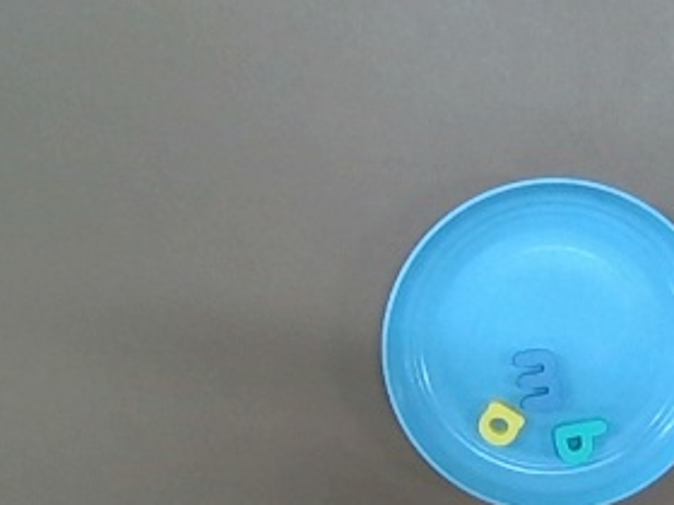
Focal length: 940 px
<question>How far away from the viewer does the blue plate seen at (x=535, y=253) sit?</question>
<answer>21.1 in</answer>
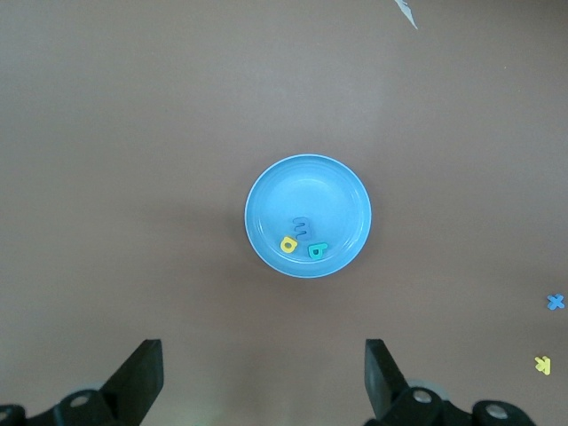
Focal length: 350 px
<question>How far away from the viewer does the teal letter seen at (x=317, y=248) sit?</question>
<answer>22.0 in</answer>
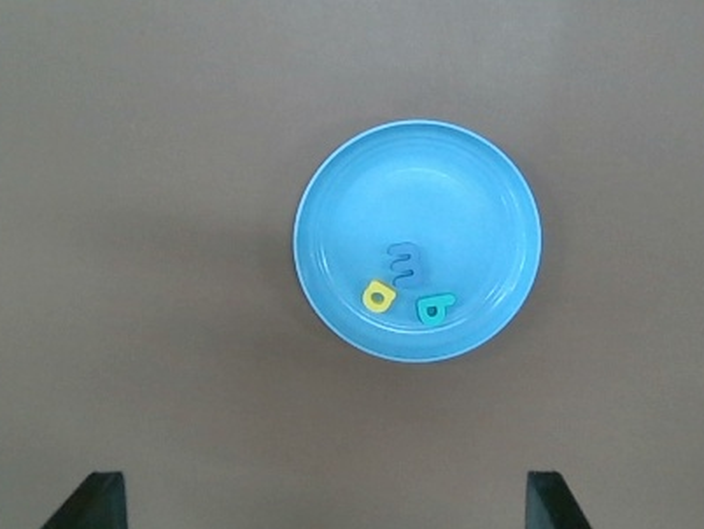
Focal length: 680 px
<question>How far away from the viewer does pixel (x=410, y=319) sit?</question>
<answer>22.5 in</answer>
